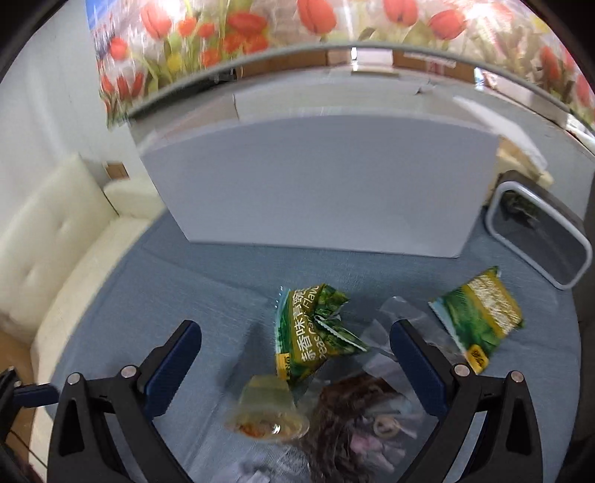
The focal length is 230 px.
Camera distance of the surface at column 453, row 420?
Roughly 40 millimeters from the viewpoint.

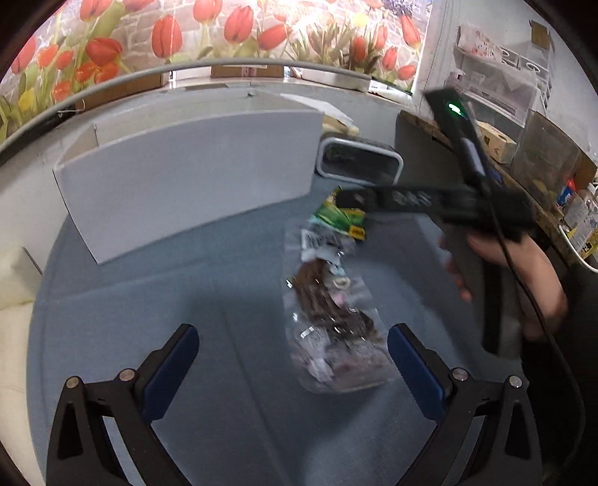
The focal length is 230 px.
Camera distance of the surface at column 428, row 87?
Roughly 508 millimeters from the viewpoint.

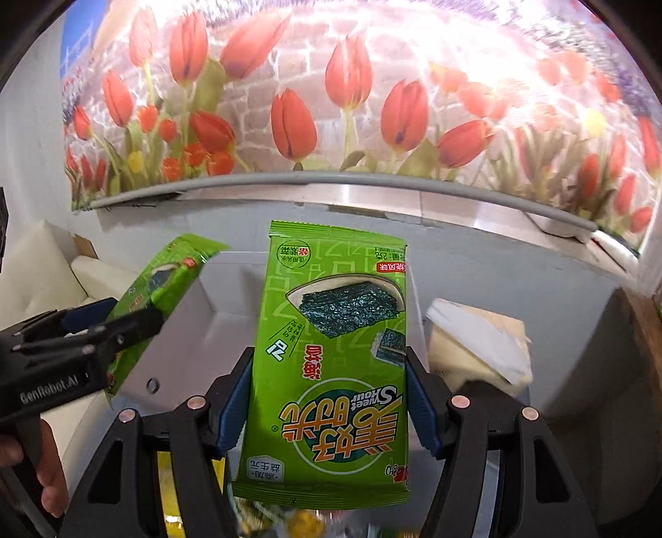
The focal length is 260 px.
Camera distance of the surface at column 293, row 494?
Roughly 75 millimeters from the viewpoint.

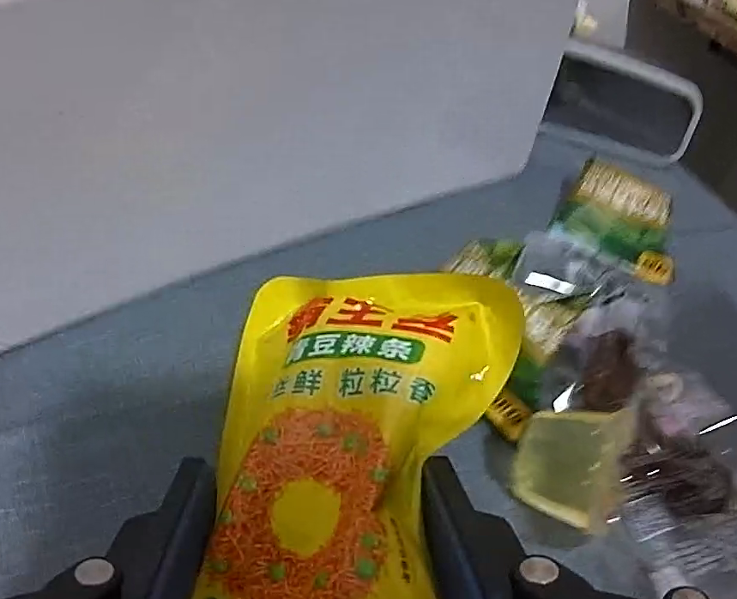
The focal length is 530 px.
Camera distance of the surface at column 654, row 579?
Roughly 141 millimeters from the viewpoint.

